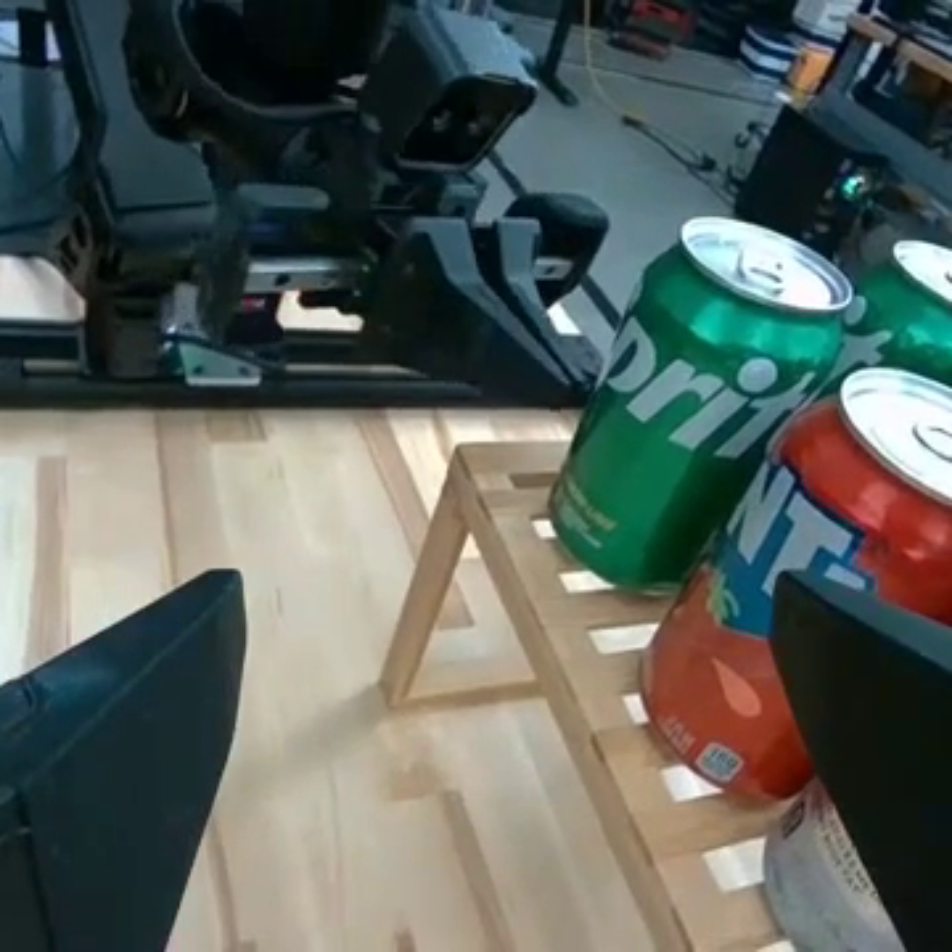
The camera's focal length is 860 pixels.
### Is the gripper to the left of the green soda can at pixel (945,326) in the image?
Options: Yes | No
Yes

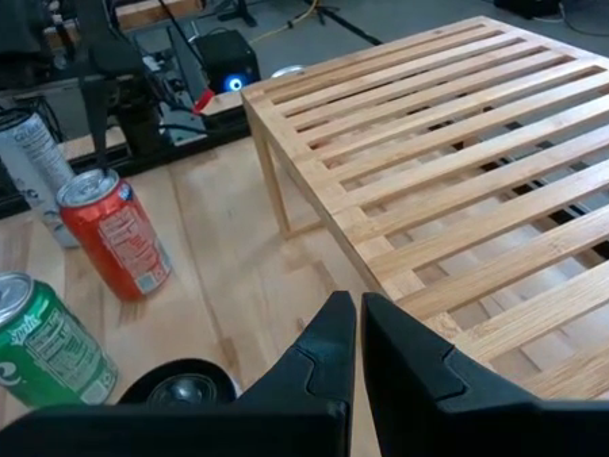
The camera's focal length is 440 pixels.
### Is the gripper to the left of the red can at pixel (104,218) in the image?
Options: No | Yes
No

